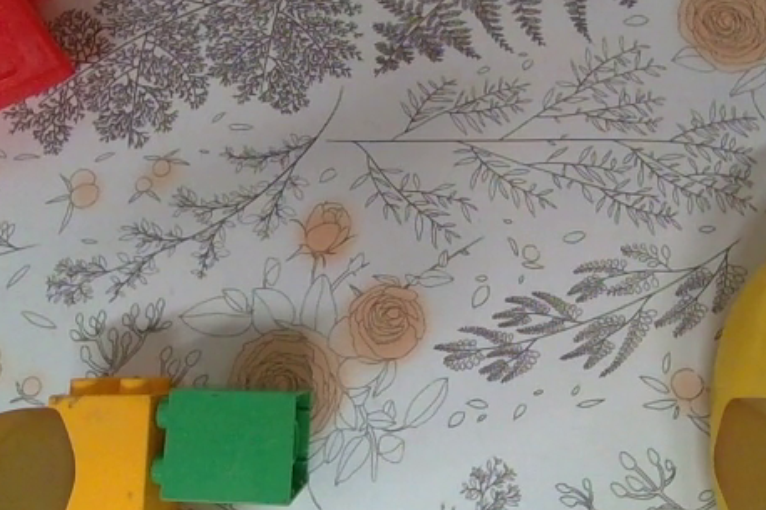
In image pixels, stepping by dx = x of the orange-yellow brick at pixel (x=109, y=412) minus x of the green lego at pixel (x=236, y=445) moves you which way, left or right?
Left
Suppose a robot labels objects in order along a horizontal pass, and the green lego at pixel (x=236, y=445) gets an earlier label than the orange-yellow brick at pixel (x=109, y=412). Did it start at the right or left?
Right
